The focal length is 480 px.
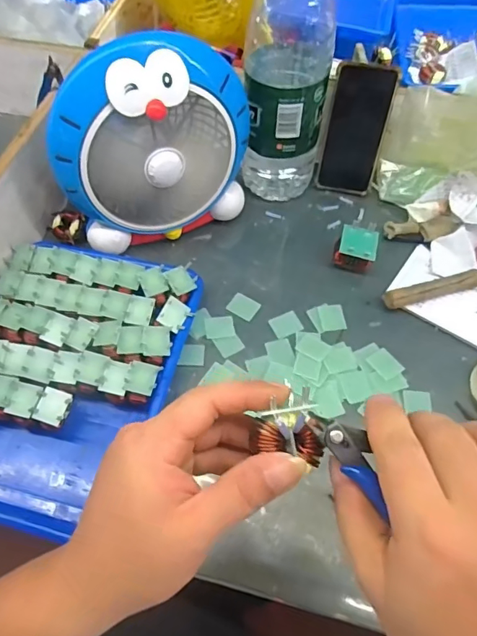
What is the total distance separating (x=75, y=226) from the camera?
0.649 metres

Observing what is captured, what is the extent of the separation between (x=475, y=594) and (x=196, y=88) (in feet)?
1.638

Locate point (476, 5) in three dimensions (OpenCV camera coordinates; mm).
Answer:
(481, -632, 998)

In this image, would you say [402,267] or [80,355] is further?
[402,267]

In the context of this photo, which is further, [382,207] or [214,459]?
[382,207]

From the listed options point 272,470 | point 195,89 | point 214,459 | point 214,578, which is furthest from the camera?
point 195,89

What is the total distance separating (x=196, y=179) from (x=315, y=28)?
0.213m

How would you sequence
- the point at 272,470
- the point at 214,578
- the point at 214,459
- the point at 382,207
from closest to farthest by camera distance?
the point at 272,470
the point at 214,459
the point at 214,578
the point at 382,207

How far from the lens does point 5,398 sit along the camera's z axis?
491 millimetres

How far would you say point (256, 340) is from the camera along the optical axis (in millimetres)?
587

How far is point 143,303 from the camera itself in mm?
557

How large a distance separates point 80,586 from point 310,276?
47.6 centimetres

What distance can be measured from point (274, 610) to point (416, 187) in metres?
0.565

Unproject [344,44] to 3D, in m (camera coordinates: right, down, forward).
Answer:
(0.210, -0.545, 0.971)

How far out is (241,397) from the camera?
0.263m

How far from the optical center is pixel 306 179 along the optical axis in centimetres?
71.4

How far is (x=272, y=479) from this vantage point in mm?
249

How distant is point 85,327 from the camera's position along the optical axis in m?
0.538

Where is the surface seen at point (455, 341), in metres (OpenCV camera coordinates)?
(0.258, 0.028, 0.587)

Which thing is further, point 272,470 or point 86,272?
point 86,272

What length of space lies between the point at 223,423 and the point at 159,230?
404 millimetres

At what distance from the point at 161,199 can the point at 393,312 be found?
1.060 feet

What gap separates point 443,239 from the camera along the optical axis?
64.5cm
